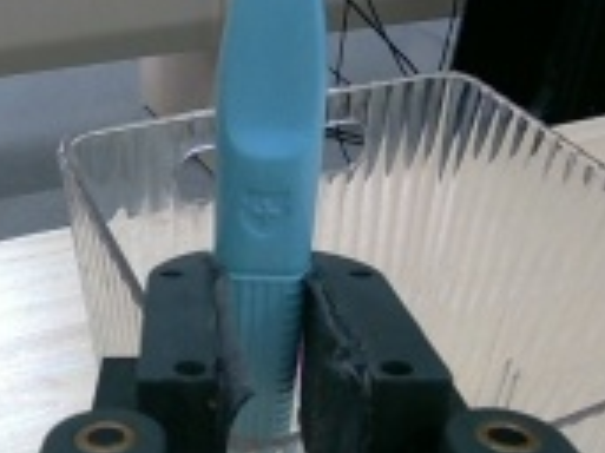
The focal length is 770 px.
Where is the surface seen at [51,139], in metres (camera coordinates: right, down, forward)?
(-0.657, -0.227, 1.954)

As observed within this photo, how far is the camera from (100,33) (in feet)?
4.83

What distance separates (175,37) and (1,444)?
1.41m

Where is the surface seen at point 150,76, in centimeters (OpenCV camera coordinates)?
(-42.1, -41.2, 209.6)

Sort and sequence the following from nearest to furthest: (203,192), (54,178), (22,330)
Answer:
(203,192)
(22,330)
(54,178)

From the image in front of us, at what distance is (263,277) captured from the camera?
10.0cm

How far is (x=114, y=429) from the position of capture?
7.0 centimetres

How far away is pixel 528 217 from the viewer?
0.20m

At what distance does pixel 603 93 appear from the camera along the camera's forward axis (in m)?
1.50

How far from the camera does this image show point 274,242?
99 millimetres

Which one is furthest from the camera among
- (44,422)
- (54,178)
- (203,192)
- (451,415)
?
(54,178)

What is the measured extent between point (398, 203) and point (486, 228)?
0.02 m

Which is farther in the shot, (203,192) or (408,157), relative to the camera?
(408,157)

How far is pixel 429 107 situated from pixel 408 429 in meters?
0.14

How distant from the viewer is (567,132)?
1.626 ft

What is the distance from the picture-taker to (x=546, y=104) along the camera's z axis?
1.57 metres

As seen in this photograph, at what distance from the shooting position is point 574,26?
4.840 feet

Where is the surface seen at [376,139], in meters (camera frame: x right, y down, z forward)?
(0.019, -0.022, 0.207)

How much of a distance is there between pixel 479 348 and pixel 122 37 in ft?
4.60

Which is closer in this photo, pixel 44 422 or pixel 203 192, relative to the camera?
pixel 203 192

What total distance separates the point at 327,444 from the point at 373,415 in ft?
0.04

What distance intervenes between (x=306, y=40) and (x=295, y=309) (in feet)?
0.11

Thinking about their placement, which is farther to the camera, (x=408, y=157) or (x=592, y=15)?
(x=592, y=15)
